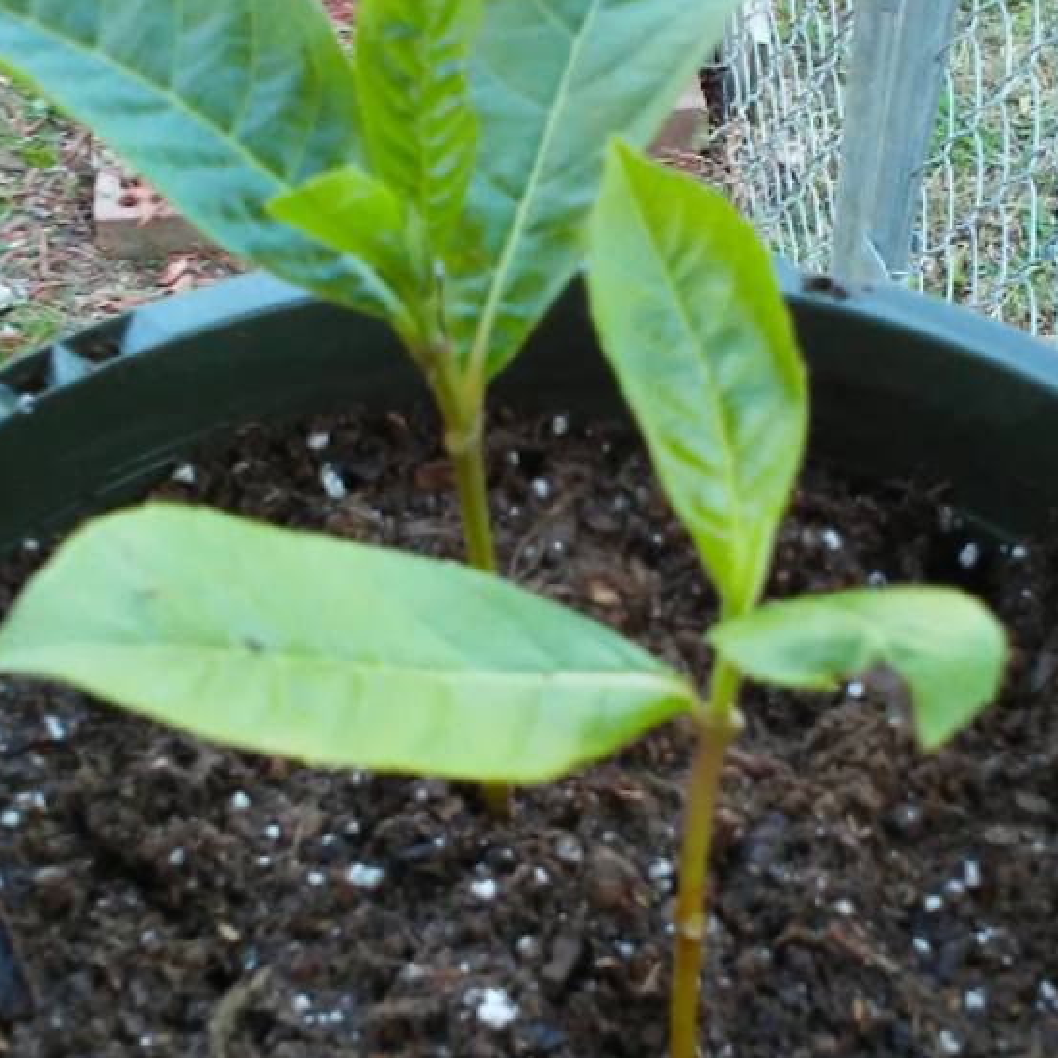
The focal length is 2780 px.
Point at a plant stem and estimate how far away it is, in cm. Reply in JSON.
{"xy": [471, 498], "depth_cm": 60.4}
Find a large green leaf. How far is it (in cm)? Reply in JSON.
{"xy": [328, 652], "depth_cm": 51.0}
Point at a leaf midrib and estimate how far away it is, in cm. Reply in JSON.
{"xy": [378, 667], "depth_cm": 51.2}
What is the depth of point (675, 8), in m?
0.59
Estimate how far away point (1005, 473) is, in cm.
68.9
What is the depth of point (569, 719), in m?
0.52
